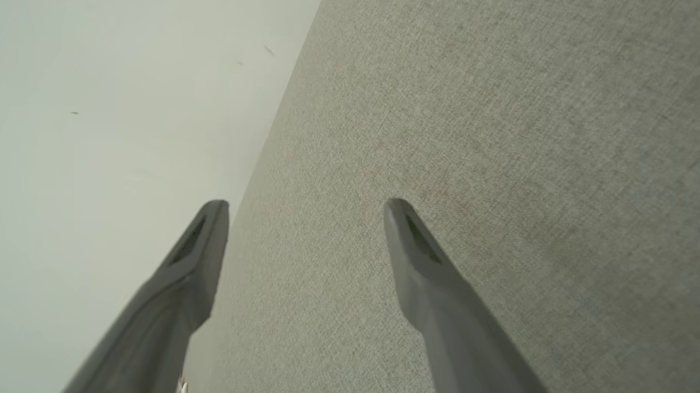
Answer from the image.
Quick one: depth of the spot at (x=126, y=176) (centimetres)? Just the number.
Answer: 61.9
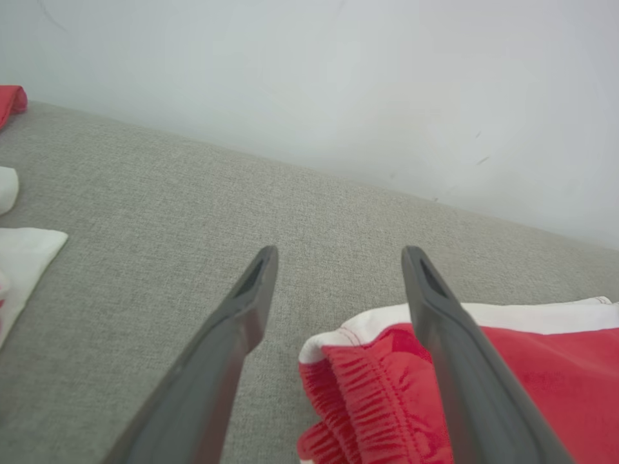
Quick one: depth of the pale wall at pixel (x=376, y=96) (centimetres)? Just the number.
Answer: 38.2
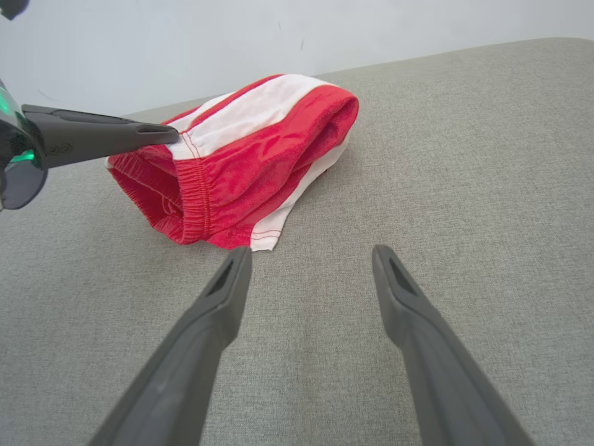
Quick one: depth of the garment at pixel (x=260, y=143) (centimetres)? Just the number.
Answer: 21.3
